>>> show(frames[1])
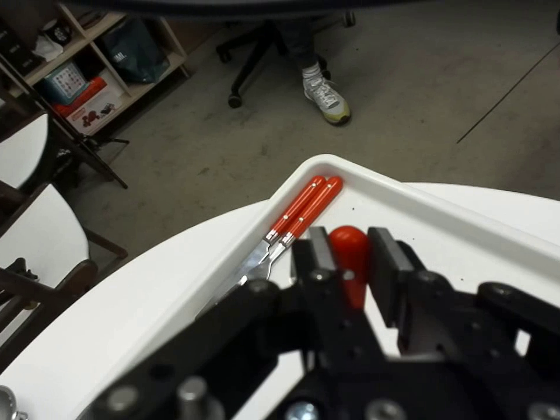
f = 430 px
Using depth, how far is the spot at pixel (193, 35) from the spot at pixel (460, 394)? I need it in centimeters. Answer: 246.3
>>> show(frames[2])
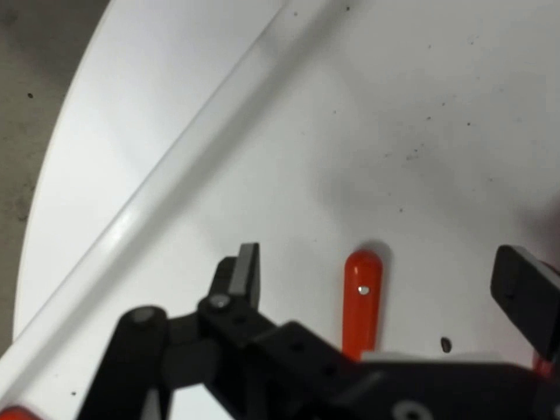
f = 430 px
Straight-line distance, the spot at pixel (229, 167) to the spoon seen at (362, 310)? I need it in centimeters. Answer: 9.2
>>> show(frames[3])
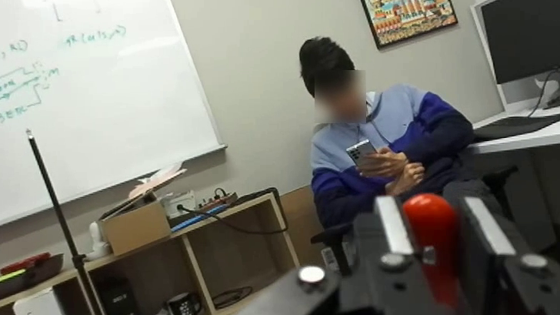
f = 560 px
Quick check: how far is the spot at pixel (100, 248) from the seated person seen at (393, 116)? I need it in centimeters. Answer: 107.8
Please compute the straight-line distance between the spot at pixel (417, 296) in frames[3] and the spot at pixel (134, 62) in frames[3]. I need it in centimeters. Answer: 216.6
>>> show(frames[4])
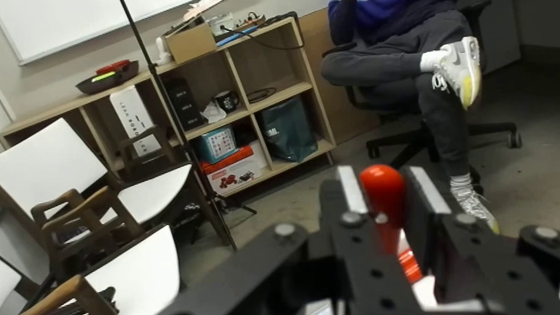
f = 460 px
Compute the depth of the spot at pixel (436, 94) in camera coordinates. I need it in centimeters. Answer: 151.2
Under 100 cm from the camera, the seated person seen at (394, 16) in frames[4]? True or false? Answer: False.
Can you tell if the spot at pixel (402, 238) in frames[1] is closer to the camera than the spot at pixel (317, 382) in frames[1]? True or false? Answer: False.
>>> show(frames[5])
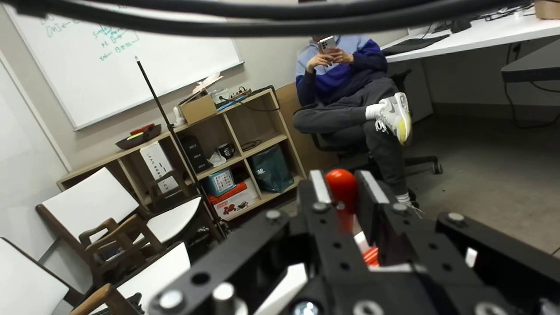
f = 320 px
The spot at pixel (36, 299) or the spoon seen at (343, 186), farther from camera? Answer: spot at pixel (36, 299)
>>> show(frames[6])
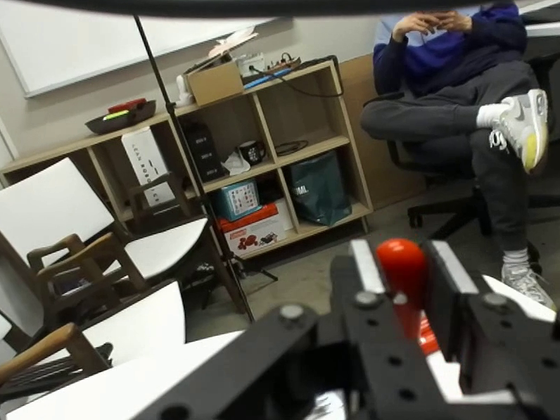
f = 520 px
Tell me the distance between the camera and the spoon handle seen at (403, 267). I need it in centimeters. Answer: 15.3
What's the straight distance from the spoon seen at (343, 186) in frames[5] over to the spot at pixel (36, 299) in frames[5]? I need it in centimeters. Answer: 134.0
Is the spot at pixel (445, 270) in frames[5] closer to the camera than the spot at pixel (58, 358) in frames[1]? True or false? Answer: True.
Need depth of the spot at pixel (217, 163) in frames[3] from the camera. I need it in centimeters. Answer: 222.8
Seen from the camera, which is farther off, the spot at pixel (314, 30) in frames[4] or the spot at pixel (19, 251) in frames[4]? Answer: spot at pixel (314, 30) in frames[4]
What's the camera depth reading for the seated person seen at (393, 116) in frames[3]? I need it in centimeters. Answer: 193.8
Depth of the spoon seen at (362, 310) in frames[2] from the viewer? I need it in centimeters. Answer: 20.4
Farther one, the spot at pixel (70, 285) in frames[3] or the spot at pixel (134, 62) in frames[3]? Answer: spot at pixel (134, 62) in frames[3]
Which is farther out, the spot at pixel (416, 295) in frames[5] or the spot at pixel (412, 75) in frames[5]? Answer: spot at pixel (412, 75) in frames[5]
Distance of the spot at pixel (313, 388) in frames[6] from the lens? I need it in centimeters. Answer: 11.9
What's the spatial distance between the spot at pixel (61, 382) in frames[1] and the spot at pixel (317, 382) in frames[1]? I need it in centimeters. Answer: 47.7
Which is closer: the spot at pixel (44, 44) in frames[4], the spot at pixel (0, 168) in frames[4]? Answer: spot at pixel (0, 168) in frames[4]
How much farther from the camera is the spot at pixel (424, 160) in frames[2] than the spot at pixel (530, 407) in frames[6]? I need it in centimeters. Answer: 10.0
